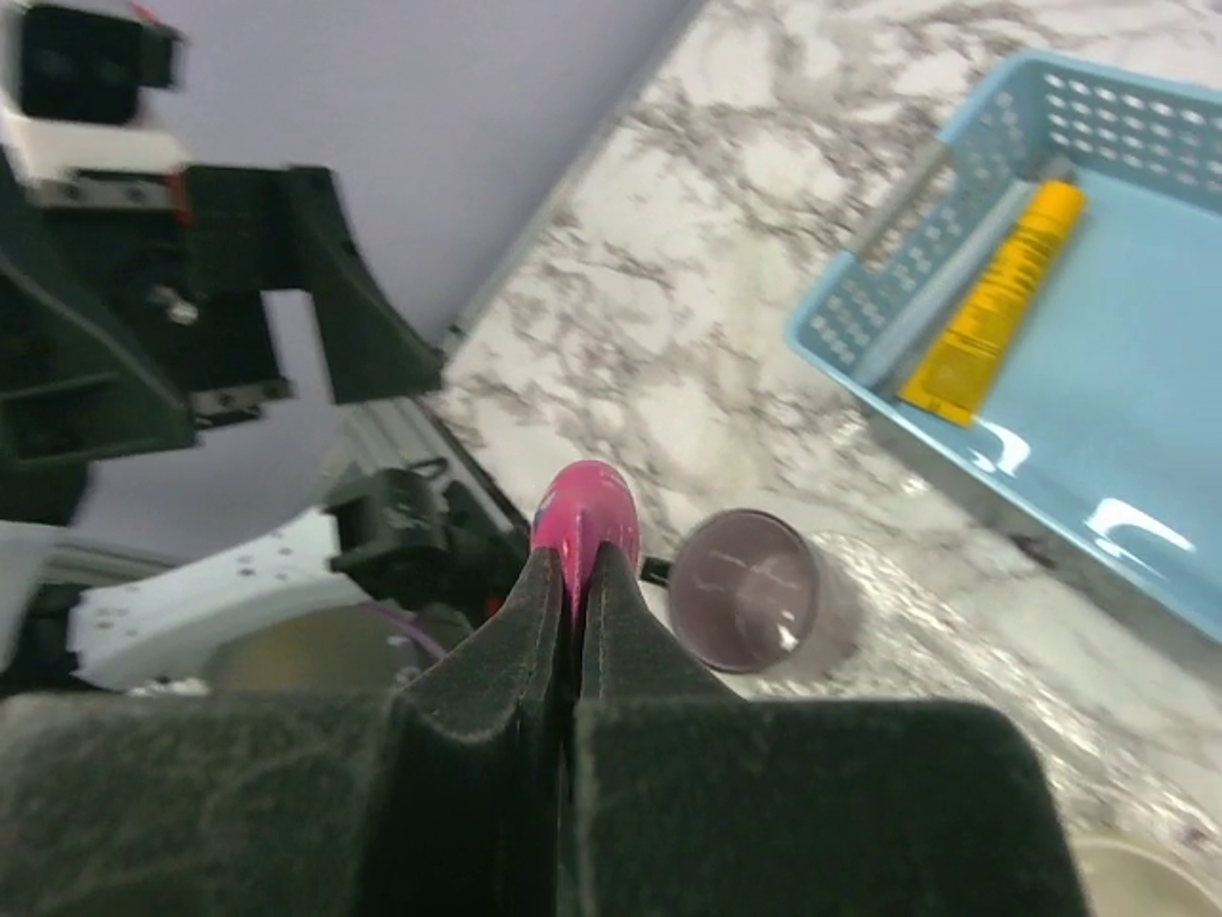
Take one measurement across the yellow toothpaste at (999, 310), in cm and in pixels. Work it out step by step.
Actual size ≈ 14.9 cm
Opposite edges: (931, 411), (1080, 192)
Size in the image = √((1080 − 931)² + (411 − 192)²) = 265 px
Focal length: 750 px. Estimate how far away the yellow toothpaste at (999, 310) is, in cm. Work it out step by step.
Distance from the camera = focal length × actual size / size in the image = 750 × 14.9 / 265 = 42.2 cm
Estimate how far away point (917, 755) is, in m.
0.032
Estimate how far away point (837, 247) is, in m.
0.540
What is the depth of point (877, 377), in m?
0.479
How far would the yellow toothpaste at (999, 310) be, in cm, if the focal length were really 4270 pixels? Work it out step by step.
Distance from the camera = focal length × actual size / size in the image = 4270 × 14.9 / 265 = 240.1 cm
